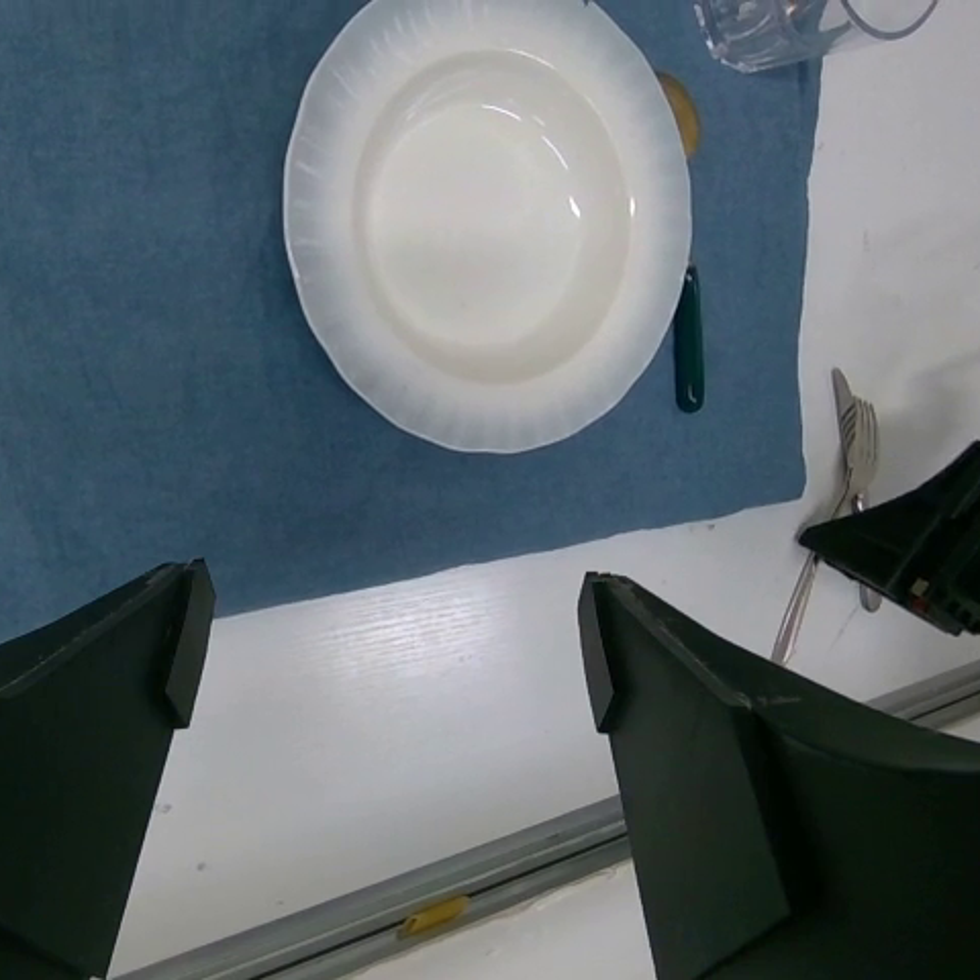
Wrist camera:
Where along the depth axis is the cloth at (148, 409), counting from the camera? Tell me briefly.
=> Roughly 33.9 centimetres.
By how much should the gripper move forward to bring its tips level with the plate at (488, 188)? Tell me briefly.
=> Around 27.5 centimetres to go.
Lateral shift needed to align the end effector with the cloth at (148, 409)? Tell me briefly.
=> Around 11.2 centimetres to the left.
In order to align with the plate at (488, 188), should the arm translate left or right? Tell me briefly.
=> Confirmed: right.
